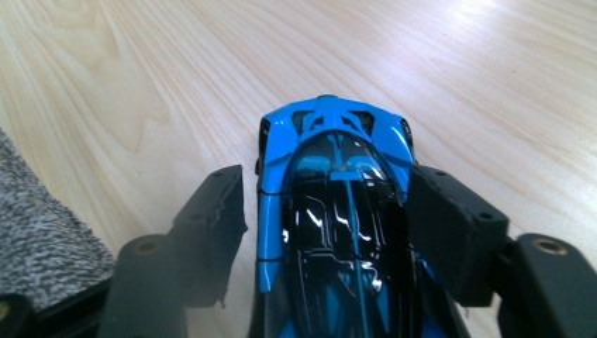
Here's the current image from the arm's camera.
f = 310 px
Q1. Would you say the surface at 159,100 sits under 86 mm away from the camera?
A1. nope

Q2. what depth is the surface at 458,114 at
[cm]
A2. 17.2 cm, roughly.

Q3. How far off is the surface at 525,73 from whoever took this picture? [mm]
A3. Depth: 192 mm.

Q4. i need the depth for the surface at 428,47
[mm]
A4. That's 207 mm.

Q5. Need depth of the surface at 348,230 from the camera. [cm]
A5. Close to 8.6 cm.

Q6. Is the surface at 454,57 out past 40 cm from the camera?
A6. nope

